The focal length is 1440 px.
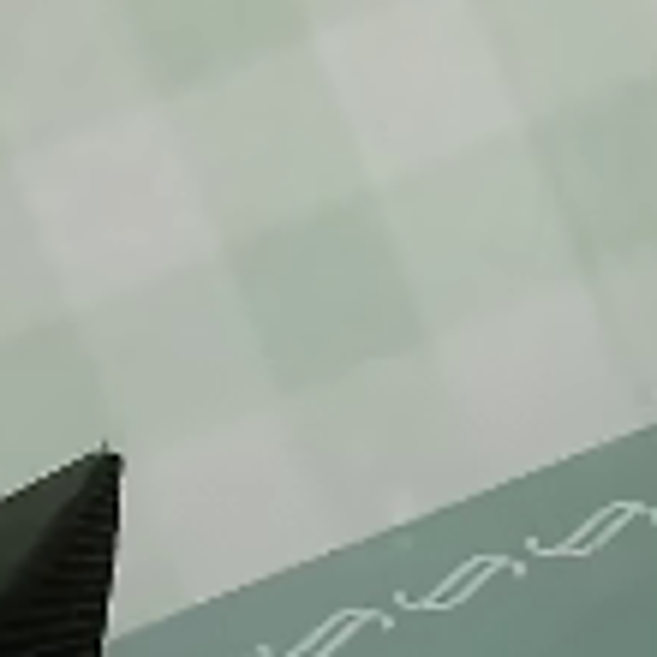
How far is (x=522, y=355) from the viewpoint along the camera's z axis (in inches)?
13.38

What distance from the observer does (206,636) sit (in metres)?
0.350

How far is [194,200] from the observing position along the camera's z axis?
0.346m

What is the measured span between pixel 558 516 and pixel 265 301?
87mm

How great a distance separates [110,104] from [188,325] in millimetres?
56

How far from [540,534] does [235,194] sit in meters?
0.109

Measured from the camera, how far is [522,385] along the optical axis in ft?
1.116

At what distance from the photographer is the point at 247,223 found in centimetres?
34.5

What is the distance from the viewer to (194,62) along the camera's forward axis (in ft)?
1.131

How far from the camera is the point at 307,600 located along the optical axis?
347 mm

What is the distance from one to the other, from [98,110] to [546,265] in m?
0.114

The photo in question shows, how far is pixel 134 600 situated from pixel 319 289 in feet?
0.286

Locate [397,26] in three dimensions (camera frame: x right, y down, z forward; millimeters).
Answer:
(16, -72, 340)

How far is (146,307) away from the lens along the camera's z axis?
34.8 centimetres

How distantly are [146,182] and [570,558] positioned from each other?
0.445ft

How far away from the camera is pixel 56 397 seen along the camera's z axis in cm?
35.1

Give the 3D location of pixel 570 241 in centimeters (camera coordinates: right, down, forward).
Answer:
(5.7, -2.1, 33.8)

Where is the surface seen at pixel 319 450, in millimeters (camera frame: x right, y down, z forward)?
(-2, 29, 346)
